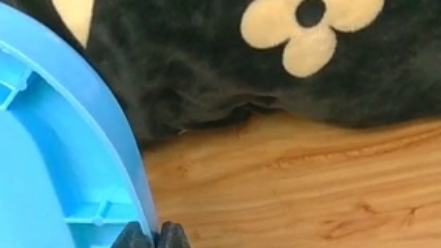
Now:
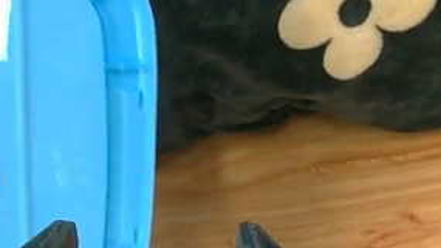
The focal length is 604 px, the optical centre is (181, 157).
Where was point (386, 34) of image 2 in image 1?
[339, 34]
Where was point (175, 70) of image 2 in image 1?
[144, 68]
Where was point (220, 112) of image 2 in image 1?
[187, 110]
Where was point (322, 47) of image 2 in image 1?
[281, 46]
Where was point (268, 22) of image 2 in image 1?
[231, 23]
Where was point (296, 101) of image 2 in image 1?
[257, 98]
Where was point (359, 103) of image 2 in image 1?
[316, 99]
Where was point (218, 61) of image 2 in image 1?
[185, 59]
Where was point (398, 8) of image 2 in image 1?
[349, 10]
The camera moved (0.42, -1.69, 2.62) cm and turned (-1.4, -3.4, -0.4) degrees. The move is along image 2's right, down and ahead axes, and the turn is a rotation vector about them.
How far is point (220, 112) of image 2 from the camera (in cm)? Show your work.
In image 1: (187, 110)
Lens distortion: small
Corrected for the turn = (187, 110) rotated by (1.4, 3.4, 0.4) degrees = (223, 95)
Disparity in y = 95 - 112 = -17 px
Pixels from centre = 95 - 157 = -62 px
Depth = (focal length · move down - pixels from centre · move ahead) / disparity = (604 · (-1.69) - (-62) · 2.62) / (-17) = (-1020.76 - (-162.44)) / (-17) = -858.32 / (-17) = 50.5 cm
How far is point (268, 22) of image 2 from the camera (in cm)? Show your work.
In image 1: (231, 23)
Lens distortion: small
Corrected for the turn = (231, 23) rotated by (1.4, 3.4, 0.4) degrees = (269, 7)
Disparity in y = 7 - 22 = -15 px
Pixels from centre = 7 - 157 = -150 px
Depth = (focal length · move down - pixels from centre · move ahead) / disparity = (604 · (-1.69) - (-150) · 2.62) / (-15) = (-1020.76 - (-393)) / (-15) = -627.76 / (-15) = 41.9 cm
